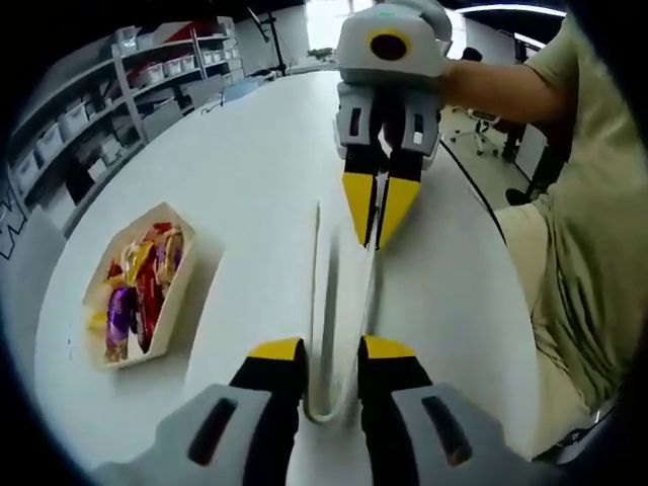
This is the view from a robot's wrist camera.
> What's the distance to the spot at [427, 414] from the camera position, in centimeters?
The camera is 4.5 centimeters from the spot at [427, 414].
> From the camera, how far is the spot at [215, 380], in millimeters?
Maybe 113 millimeters.
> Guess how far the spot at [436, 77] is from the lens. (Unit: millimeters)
Close to 103 millimeters.
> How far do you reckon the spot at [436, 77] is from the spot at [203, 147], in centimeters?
It's about 48.5 centimeters.
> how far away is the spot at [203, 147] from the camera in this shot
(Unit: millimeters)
Somewhere near 399 millimeters.
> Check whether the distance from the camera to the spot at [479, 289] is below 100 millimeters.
No.
